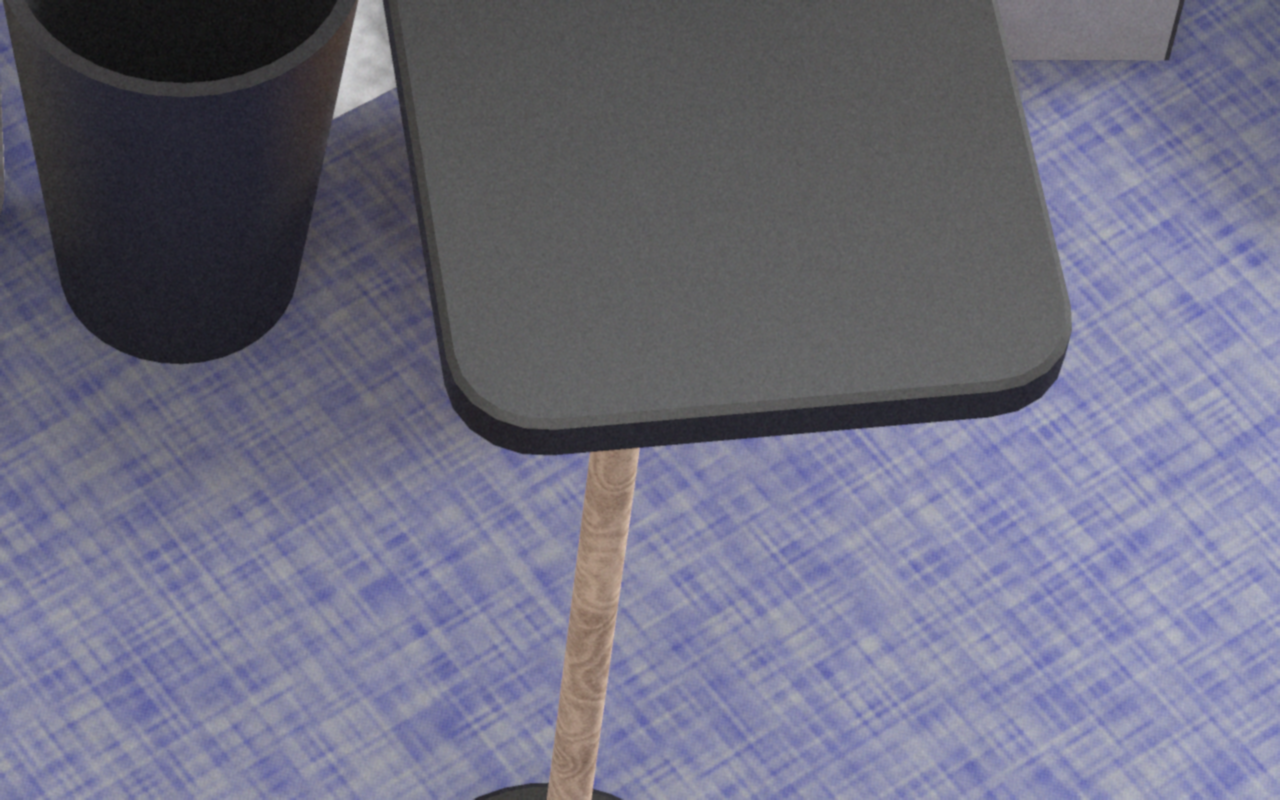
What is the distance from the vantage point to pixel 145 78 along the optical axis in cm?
100.6

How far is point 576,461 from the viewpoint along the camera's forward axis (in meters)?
1.00

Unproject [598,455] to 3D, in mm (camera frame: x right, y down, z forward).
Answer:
(-6, 9, 809)

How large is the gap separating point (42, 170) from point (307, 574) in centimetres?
9.0

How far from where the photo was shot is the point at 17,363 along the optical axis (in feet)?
3.29

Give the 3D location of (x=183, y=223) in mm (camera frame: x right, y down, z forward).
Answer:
(-83, -32, 959)

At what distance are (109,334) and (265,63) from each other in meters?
0.06

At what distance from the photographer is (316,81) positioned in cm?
93.9

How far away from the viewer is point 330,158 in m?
1.04

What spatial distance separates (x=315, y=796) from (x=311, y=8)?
14.6cm

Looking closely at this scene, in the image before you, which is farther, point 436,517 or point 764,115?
point 436,517

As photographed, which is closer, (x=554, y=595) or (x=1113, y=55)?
(x=554, y=595)

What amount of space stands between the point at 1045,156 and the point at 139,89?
8.39 inches

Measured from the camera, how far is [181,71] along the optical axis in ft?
3.30

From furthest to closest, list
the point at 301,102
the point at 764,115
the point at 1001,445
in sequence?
1. the point at 1001,445
2. the point at 301,102
3. the point at 764,115

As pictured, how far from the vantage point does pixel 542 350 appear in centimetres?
66.8

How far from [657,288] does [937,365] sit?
37 millimetres

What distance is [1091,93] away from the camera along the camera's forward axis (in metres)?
1.06

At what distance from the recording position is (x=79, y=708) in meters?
0.96

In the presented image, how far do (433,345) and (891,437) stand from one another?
90mm

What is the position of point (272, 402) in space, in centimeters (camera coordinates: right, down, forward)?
(-7.0, 0.0, 100.3)

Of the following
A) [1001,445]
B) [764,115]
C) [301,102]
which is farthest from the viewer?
[1001,445]
